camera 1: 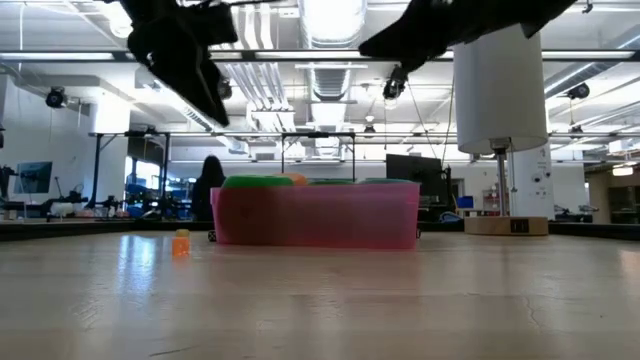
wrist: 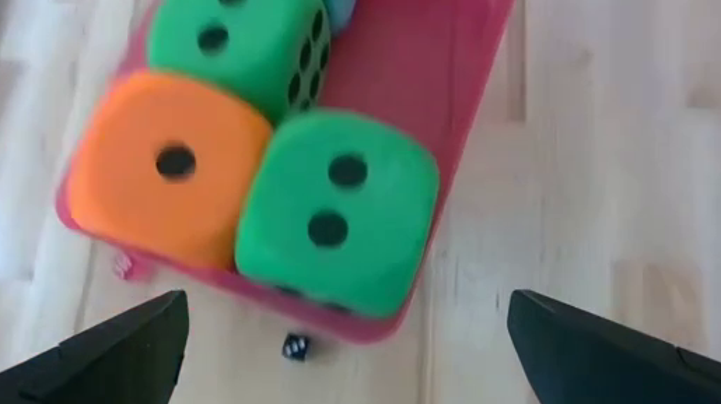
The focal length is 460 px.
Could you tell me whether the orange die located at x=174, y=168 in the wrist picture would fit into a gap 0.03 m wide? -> Nope.
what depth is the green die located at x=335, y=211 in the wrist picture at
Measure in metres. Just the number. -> 0.190
